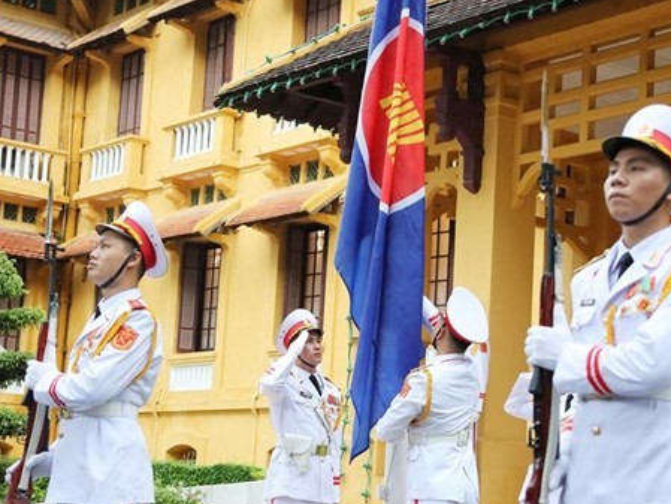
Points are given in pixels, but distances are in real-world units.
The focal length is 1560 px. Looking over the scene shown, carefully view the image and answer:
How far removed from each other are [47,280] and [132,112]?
10.6 feet

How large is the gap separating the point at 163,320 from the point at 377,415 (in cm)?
1664

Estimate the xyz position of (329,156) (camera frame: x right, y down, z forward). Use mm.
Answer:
(-81, -1293, 21062)

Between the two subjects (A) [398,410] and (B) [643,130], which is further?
(A) [398,410]

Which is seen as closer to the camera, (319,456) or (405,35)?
(405,35)

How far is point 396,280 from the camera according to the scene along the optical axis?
809 cm

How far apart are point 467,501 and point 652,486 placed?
488cm

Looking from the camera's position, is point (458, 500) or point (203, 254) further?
point (203, 254)

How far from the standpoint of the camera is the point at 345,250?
27.5ft

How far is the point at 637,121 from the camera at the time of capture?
17.1 feet

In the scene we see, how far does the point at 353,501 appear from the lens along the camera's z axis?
1605 centimetres

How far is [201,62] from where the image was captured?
24871 millimetres

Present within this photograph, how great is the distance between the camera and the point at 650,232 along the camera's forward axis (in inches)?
205

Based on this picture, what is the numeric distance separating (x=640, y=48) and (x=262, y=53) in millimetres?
10916

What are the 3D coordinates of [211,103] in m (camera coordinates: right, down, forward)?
(-1.95, -2.33, 24.58)

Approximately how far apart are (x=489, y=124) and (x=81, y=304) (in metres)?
13.6

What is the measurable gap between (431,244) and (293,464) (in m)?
9.01

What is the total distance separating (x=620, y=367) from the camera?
4.92 meters

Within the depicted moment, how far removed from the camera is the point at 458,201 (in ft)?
48.0

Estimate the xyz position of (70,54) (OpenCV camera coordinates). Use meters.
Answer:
(-4.62, -3.44, 27.28)

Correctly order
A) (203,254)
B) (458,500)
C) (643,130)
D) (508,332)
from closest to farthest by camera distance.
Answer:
(643,130)
(458,500)
(508,332)
(203,254)

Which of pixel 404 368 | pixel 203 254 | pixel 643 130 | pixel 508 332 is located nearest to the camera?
pixel 643 130

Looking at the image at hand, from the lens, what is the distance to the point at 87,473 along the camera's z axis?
726 cm
